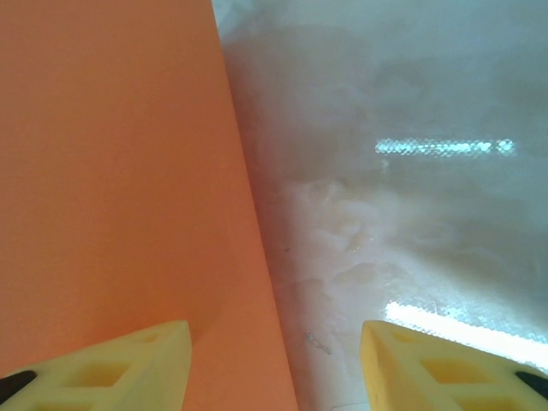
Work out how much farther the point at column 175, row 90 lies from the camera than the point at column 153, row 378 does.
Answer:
2.9 centimeters, approximately.
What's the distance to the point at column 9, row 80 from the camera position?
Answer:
The depth is 7.5 centimeters.
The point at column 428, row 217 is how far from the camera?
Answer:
The point at column 428, row 217 sits about 10.8 centimeters away.
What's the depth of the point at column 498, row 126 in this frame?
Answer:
I'd estimate 9.2 centimeters.
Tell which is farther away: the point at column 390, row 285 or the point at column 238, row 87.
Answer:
That's the point at column 238, row 87.
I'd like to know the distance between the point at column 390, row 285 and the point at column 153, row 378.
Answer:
It comes to 8.5 centimeters.
